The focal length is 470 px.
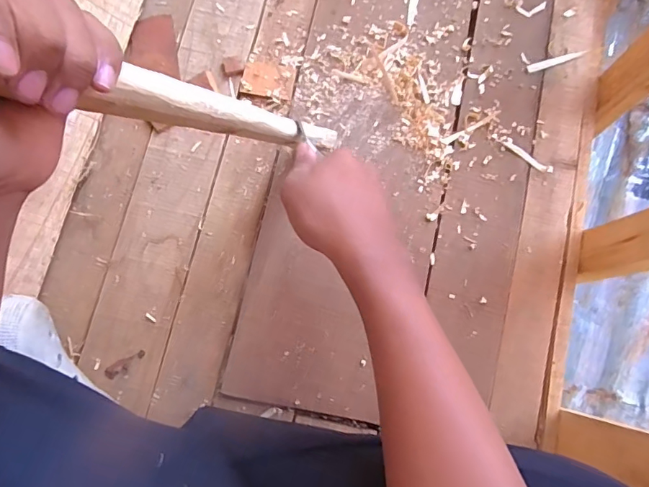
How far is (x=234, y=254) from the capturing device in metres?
0.52

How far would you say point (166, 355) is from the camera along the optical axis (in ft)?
1.64

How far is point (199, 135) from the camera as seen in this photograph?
54.3 cm

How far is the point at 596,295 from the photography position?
1026mm

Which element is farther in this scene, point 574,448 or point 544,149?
point 544,149

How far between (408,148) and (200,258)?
274mm

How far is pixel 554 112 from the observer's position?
57.3cm

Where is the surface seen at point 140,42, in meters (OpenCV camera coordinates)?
(-0.225, -0.245, 0.557)

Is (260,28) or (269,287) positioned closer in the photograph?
(269,287)

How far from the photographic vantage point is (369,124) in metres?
0.56

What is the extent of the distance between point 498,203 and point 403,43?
229mm

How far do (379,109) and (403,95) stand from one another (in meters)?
0.03

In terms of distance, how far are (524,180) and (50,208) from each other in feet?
1.75

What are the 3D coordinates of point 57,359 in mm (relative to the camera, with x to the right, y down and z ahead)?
(-242, 106, 414)

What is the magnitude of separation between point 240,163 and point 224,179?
27 mm

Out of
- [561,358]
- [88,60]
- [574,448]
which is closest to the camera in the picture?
[88,60]

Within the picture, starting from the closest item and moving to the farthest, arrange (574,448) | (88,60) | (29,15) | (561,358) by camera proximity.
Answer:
(29,15) → (88,60) → (574,448) → (561,358)

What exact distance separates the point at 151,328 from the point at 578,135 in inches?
21.69

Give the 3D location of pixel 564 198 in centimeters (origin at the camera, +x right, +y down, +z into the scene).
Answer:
(28.0, -5.3, 55.5)

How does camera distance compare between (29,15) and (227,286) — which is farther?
(227,286)

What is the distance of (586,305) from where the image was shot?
3.342ft

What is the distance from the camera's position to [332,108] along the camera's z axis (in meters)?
0.56

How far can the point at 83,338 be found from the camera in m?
0.49
